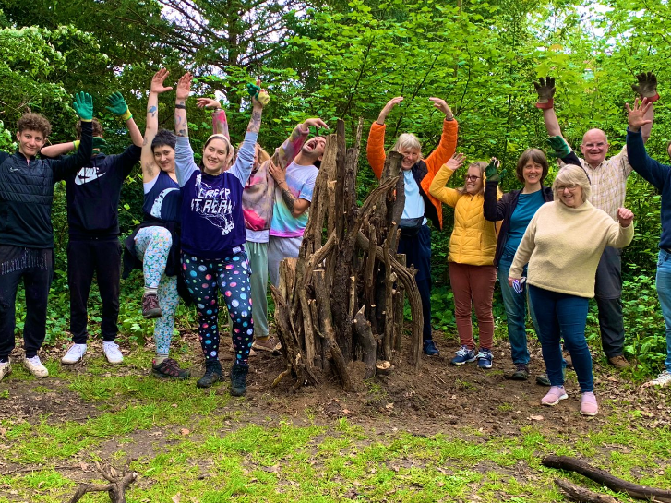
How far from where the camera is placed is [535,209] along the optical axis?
566cm

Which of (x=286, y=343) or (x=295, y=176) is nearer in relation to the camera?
(x=286, y=343)

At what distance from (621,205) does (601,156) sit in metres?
0.50

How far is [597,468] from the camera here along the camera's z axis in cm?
378

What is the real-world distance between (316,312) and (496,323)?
11.6ft

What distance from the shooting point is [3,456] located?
140 inches

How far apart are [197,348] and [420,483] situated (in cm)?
357

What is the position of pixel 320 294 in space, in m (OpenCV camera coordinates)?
(-0.13, 0.37, 4.99)

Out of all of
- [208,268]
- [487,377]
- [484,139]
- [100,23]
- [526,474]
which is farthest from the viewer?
[100,23]

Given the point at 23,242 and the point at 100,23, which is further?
the point at 100,23

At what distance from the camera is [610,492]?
3533 mm

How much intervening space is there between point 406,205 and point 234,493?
3.55m

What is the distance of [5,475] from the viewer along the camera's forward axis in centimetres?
333

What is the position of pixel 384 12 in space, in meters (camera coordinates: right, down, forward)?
(0.73, -3.70, 9.40)

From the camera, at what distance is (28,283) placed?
489 centimetres

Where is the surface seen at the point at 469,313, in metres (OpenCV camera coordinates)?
(1.33, 0.63, 6.11)

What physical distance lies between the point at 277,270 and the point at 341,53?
3.11m

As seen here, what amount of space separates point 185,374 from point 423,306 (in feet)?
8.03

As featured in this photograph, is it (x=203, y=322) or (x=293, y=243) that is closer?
(x=203, y=322)

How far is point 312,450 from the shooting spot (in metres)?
3.82

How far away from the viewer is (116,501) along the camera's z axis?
9.86 ft

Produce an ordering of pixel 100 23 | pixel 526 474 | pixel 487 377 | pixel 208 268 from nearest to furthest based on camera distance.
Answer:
pixel 526 474 < pixel 208 268 < pixel 487 377 < pixel 100 23

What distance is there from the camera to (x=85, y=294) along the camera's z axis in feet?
17.9
